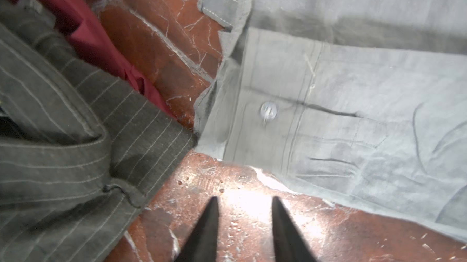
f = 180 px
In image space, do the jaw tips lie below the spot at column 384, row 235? no
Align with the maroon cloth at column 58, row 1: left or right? left
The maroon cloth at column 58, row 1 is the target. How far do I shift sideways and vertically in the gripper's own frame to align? 12.7 centimetres left, 9.5 centimetres up
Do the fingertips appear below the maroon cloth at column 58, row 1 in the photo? yes
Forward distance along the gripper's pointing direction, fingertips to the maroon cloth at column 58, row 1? 7.9 centimetres
